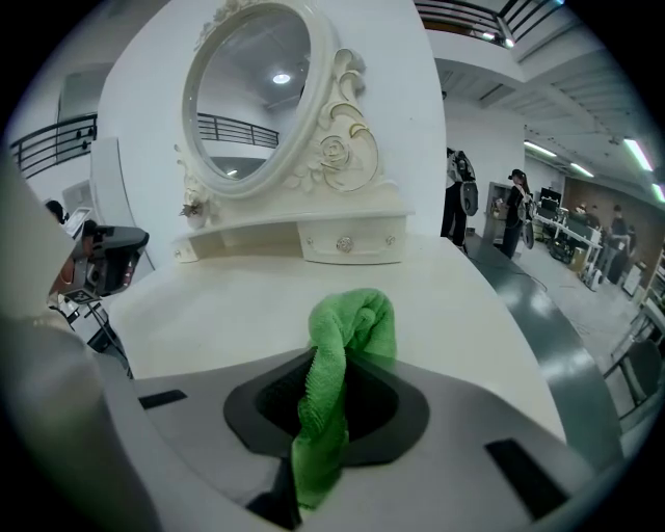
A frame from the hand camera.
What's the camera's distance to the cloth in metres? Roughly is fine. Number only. 0.10
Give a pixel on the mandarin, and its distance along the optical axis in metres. not in view
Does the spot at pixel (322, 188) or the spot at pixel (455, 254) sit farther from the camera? spot at pixel (322, 188)
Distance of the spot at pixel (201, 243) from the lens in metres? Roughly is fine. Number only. 0.40
